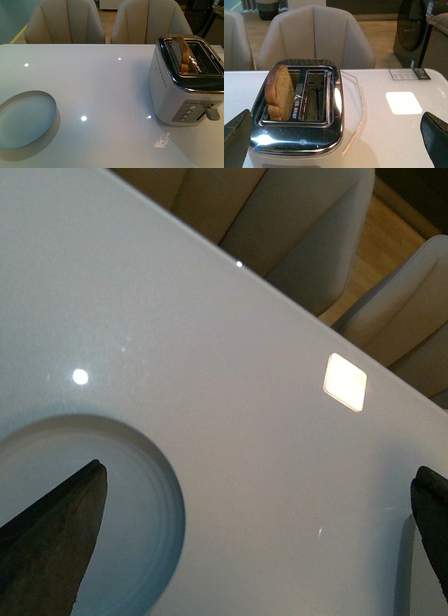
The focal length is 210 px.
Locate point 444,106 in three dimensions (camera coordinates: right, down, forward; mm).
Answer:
(321, 66, 643)

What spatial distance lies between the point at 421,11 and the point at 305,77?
167.0 cm

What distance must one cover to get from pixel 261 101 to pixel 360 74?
18.56 inches

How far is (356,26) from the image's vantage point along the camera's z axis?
884 mm

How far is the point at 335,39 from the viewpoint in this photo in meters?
0.906

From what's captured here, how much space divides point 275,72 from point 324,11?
622 mm

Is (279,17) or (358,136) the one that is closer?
(358,136)

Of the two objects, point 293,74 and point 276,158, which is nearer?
point 276,158

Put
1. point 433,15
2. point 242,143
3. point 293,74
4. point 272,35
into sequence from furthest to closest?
1. point 433,15
2. point 272,35
3. point 293,74
4. point 242,143

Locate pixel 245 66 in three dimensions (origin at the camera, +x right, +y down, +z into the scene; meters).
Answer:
(-0.386, -0.073, 0.843)

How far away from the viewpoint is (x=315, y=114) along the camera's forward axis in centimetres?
47.4

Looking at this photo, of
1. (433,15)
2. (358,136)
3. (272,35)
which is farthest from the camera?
(433,15)

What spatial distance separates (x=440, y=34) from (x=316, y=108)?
1410 millimetres

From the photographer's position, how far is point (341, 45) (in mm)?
909

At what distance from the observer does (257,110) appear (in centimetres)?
32.7

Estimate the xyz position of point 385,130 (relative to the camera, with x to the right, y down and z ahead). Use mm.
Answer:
(126, 120, 551)

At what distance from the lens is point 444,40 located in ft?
4.970

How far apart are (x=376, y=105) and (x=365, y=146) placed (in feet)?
0.507

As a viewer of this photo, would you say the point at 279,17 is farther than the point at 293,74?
Yes

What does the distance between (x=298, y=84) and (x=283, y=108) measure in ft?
0.236

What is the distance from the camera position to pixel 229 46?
34.67 inches

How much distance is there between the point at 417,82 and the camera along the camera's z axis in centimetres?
73.4

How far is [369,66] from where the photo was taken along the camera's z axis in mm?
858
